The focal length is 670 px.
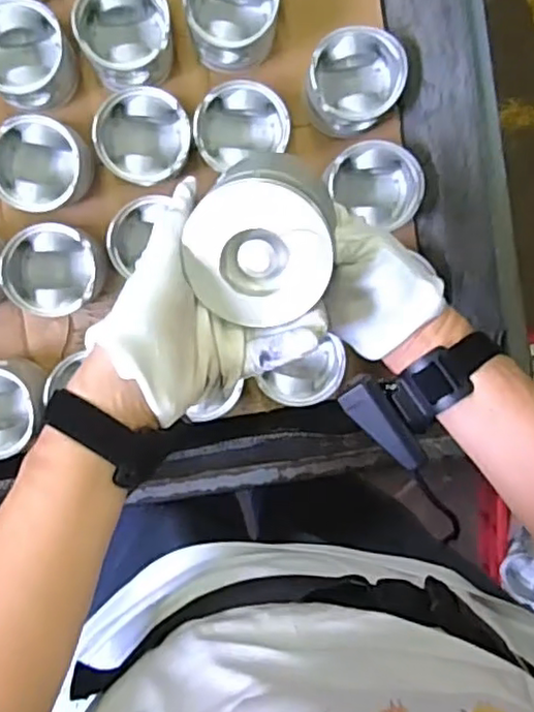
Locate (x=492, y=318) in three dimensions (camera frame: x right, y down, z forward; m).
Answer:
(0.199, -0.035, 0.602)

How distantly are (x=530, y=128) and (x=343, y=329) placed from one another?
974 mm

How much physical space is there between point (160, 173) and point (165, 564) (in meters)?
0.368

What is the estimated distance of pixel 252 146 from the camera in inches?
26.98

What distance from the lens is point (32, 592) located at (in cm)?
33.1

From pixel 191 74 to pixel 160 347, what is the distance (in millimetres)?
453

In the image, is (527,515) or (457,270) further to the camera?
(457,270)

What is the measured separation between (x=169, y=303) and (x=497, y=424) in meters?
0.213

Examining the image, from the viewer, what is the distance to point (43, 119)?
62.1cm

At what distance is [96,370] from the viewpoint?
1.194ft

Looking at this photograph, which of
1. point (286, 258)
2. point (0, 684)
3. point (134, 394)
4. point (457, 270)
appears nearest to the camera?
point (0, 684)

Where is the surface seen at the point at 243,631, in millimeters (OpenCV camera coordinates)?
(-13, 143, 366)

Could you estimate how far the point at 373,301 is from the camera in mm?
449

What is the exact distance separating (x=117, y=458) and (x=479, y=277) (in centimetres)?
39.1

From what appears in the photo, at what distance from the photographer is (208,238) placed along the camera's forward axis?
1.309 feet

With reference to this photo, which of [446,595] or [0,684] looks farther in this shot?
[446,595]

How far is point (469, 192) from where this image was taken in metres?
0.595

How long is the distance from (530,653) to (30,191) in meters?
0.561

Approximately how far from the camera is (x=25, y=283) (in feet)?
2.257

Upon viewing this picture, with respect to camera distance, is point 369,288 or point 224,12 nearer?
point 369,288

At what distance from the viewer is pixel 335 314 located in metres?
0.467

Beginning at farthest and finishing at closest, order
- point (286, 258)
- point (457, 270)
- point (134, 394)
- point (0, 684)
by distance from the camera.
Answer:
point (457, 270) → point (286, 258) → point (134, 394) → point (0, 684)

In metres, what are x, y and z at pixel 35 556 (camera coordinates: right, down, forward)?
(-0.114, 0.097, 0.334)
